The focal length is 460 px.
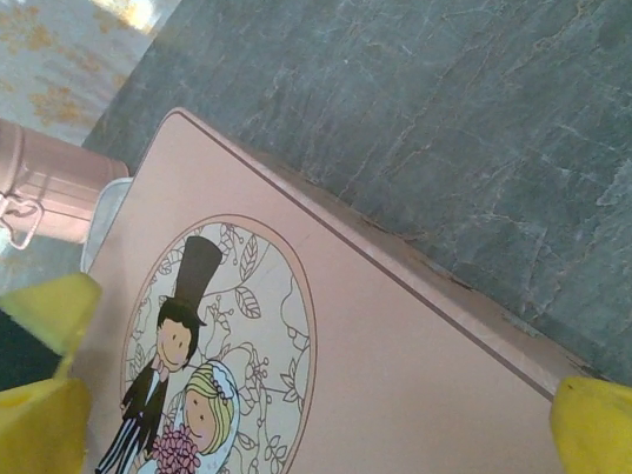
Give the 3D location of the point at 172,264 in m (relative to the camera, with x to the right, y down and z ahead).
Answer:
(-0.063, 0.012, 0.204)

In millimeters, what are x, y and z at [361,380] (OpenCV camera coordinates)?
(13, 41, 133)

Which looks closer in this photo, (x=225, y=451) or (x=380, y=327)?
(x=380, y=327)

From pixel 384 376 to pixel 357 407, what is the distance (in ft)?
0.04

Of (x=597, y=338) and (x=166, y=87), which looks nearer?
(x=597, y=338)

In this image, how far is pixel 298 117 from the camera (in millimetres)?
302

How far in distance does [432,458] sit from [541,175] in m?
0.13

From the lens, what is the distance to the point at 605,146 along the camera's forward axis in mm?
178

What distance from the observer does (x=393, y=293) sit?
0.13m

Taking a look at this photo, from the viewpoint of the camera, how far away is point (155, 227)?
0.22m

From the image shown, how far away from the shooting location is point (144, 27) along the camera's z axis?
49.9 centimetres

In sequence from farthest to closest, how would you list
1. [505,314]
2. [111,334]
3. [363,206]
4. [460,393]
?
1. [363,206]
2. [111,334]
3. [505,314]
4. [460,393]

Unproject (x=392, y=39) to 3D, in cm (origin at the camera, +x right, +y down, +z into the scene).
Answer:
(4.4, -11.5, 26.4)

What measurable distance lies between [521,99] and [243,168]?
12.9 cm

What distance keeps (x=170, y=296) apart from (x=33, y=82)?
44.3 cm

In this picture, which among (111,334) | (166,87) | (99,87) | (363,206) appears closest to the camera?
(111,334)

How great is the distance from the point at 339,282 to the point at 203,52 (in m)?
0.34

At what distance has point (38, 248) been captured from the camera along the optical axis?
566 mm

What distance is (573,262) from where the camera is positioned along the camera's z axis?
177mm

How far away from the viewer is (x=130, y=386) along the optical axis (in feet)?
0.67

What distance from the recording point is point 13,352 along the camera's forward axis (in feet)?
0.61

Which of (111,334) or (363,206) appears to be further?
(363,206)

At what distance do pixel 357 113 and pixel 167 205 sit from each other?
12.1 cm
